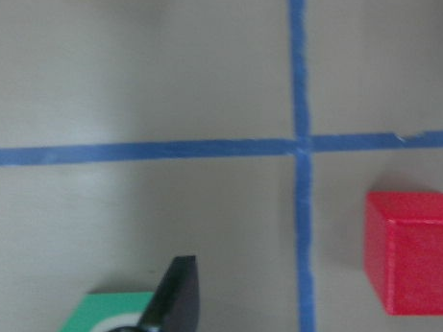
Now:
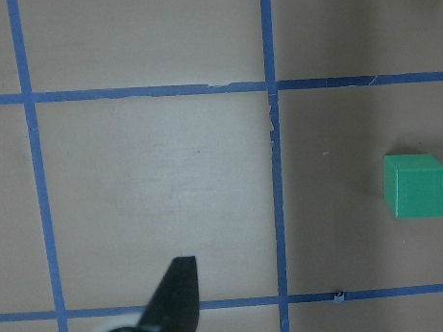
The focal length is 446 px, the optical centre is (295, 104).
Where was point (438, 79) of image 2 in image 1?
[173, 157]
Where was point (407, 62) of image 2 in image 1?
[111, 127]
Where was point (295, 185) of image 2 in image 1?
out of view
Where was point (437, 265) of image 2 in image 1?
out of view
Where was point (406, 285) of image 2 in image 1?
out of view
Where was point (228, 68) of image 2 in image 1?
out of view
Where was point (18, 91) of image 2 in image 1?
out of view
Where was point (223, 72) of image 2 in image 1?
out of view
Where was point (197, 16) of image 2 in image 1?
out of view
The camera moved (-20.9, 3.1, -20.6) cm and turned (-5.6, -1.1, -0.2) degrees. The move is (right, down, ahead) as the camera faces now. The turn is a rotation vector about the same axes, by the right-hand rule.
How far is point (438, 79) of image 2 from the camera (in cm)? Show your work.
Same point in image 1: (173, 157)
Lens distortion: small
Corrected for the turn = (173, 157) rotated by (5.6, 1.1, 0.2) degrees = (183, 113)
Shift in x = 183 - 438 = -255 px
Pixels from centre = 183 - 295 = -112 px
Depth = (focal length · move right - pixels from centre · move ahead) / shift = (446 · (-20.9) - (-112) · (-20.6)) / (-255) = (-9321.4 - 2307.2) / (-255) = -11628.6 / (-255) = 45.6 cm
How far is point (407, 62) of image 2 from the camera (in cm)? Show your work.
Same point in image 1: (111, 127)
Lens distortion: small
Corrected for the turn = (111, 127) rotated by (5.6, 1.1, 0.2) degrees = (121, 83)
Shift in x = 121 - 407 = -286 px
Pixels from centre = 121 - 295 = -174 px
Depth = (focal length · move right - pixels from centre · move ahead) / shift = (446 · (-20.9) - (-174) · (-20.6)) / (-286) = (-9321.4 - 3584.4) / (-286) = -12905.8 / (-286) = 45.1 cm
